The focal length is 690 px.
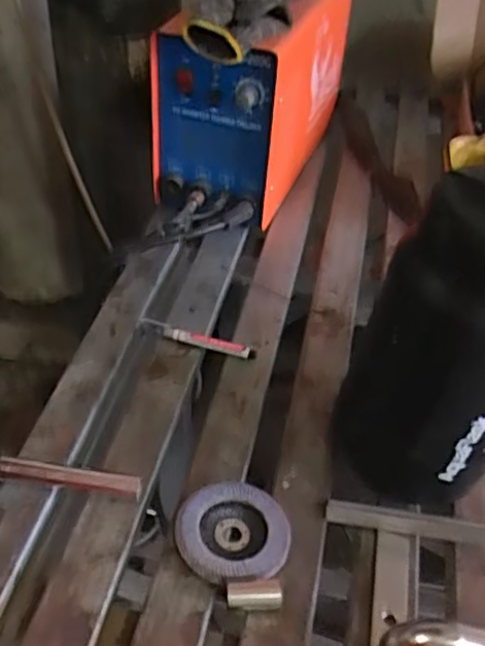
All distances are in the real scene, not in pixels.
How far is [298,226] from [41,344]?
0.996 metres

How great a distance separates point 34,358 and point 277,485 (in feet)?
4.011

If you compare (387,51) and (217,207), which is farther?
(387,51)

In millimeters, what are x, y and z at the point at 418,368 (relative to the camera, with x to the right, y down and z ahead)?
(128, 33, 508)

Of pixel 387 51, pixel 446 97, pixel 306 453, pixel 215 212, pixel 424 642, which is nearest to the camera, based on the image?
pixel 424 642

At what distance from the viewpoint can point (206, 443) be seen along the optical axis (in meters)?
0.633

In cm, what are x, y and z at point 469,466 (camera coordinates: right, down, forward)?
(17.4, 11.0, 53.7)

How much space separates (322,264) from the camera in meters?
0.825

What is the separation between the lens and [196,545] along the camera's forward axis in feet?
1.761

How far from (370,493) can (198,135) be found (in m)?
0.468

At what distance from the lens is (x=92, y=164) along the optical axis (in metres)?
1.262

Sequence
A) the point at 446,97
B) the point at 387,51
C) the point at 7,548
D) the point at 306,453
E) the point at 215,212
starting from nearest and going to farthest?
the point at 7,548 → the point at 306,453 → the point at 215,212 → the point at 446,97 → the point at 387,51

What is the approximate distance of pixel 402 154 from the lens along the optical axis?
1010mm

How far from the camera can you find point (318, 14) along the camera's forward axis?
2.756ft

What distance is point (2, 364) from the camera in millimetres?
1643

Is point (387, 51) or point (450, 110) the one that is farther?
point (387, 51)

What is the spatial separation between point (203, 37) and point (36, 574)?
52.3cm

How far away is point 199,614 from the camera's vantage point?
19.71 inches

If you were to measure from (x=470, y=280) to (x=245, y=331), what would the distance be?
299 mm

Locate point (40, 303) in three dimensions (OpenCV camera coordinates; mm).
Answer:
(-491, -46, 1645)

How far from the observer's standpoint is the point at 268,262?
0.811 meters

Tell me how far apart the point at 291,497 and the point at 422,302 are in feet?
0.675

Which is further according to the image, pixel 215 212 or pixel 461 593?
pixel 215 212
